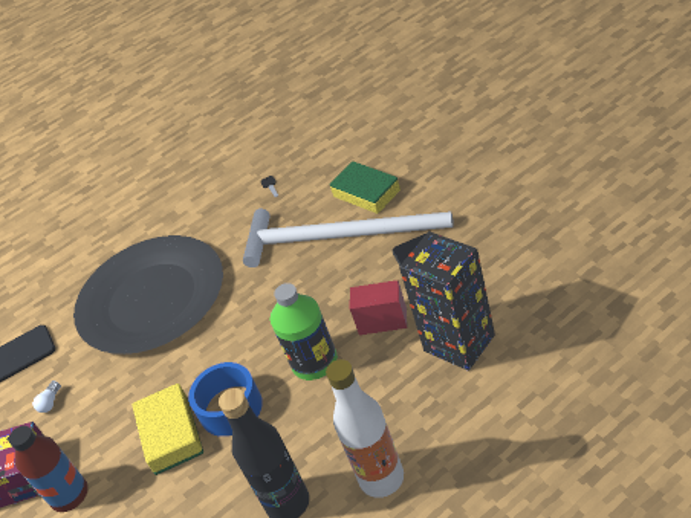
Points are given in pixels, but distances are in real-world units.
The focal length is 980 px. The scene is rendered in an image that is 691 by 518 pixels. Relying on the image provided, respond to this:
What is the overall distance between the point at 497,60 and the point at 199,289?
715mm

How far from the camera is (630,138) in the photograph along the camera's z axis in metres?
1.593

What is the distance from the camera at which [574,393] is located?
4.220ft

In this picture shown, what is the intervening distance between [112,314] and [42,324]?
11.9 centimetres

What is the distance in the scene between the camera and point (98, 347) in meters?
1.529

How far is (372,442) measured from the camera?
45.98 inches

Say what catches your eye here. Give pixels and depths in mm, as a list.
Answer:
- phone (6, 361): 1569 mm

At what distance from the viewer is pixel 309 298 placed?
53.32 inches

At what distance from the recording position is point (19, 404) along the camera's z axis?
151.2cm

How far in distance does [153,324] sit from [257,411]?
27.1 cm

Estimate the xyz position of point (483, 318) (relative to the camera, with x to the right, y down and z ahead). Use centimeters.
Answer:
(19.0, 8.2, 133.6)

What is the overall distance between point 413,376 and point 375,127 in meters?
0.571

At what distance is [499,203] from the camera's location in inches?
61.46

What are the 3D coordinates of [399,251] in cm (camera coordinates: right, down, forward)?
(8.5, -1.2, 153.0)

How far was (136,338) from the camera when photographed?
1.534 meters
